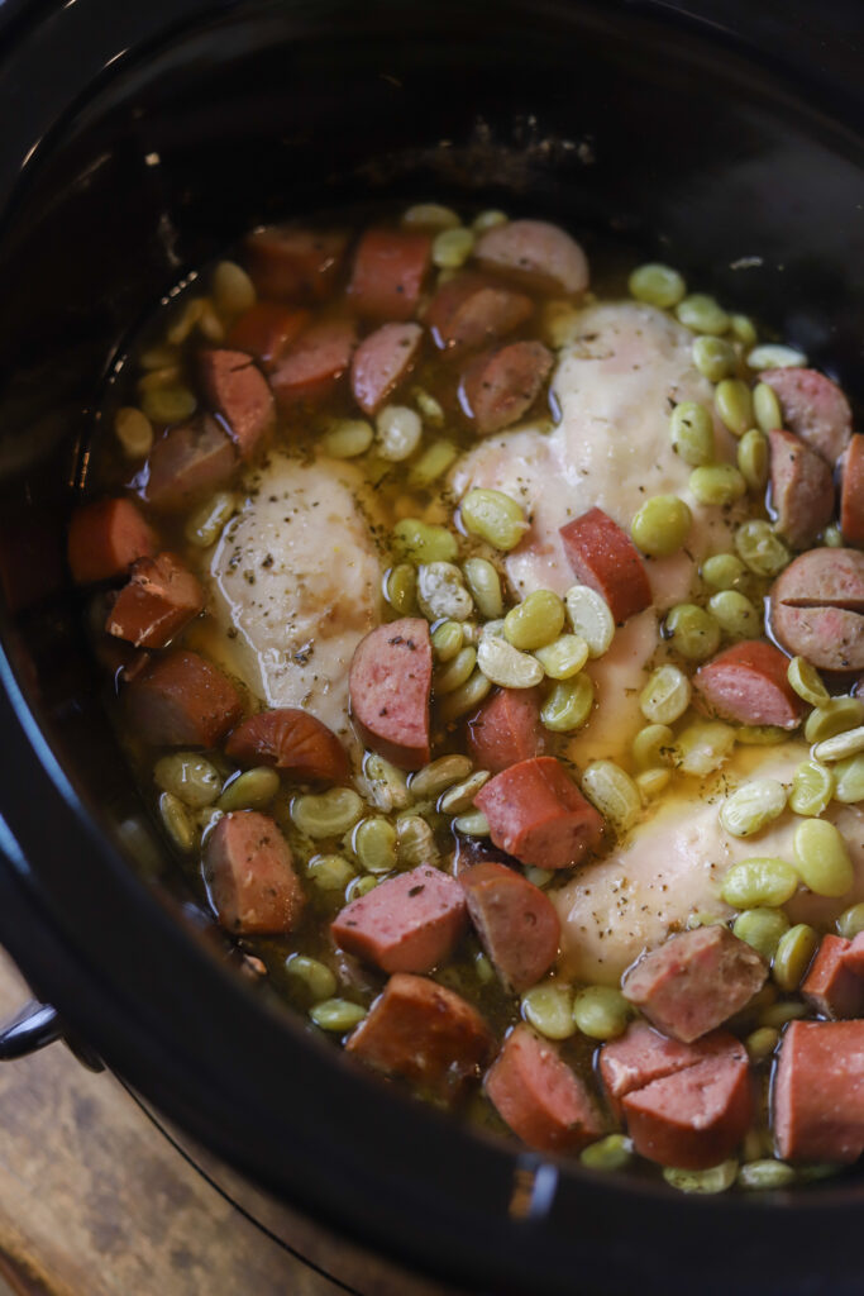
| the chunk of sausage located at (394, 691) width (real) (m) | 0.020 |
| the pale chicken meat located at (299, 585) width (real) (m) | 0.043 |
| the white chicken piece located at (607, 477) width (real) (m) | 0.078 |
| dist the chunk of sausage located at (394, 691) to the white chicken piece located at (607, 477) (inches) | 3.3 |
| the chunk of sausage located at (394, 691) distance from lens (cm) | 44.1 |
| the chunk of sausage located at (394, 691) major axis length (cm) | 3.7 |
